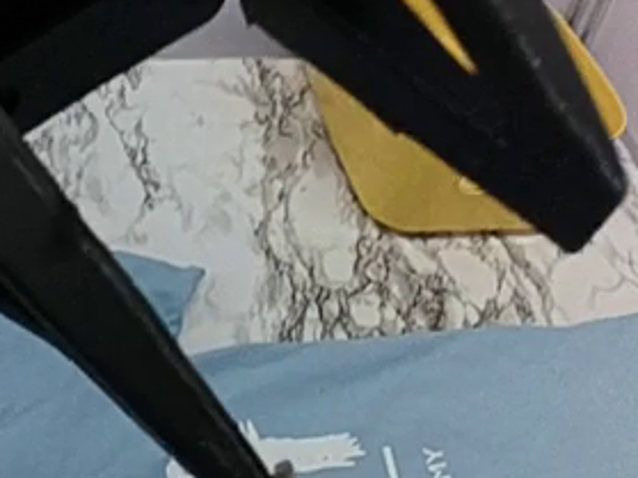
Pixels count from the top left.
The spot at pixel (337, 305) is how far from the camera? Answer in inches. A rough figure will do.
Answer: ~21 inches
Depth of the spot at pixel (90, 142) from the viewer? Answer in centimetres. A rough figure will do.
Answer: ~60 centimetres
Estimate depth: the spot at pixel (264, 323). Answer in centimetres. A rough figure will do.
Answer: ~52 centimetres
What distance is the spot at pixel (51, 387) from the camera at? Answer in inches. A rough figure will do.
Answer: ~18 inches
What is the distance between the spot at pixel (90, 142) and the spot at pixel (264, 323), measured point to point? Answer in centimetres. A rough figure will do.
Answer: ~21 centimetres
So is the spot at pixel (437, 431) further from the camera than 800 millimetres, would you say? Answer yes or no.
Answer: No
